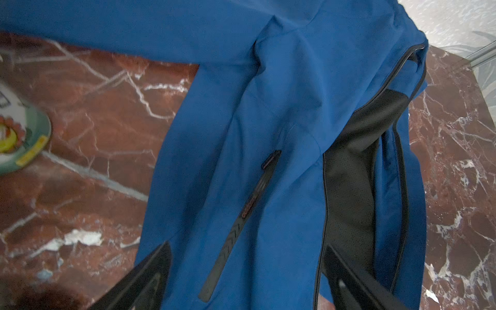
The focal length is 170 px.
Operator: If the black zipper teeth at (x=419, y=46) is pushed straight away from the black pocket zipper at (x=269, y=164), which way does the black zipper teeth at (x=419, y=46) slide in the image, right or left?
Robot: right
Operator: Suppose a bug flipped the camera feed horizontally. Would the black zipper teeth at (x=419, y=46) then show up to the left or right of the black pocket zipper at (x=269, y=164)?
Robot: left
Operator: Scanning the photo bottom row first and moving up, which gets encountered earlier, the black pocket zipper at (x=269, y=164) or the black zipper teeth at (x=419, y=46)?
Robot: the black pocket zipper
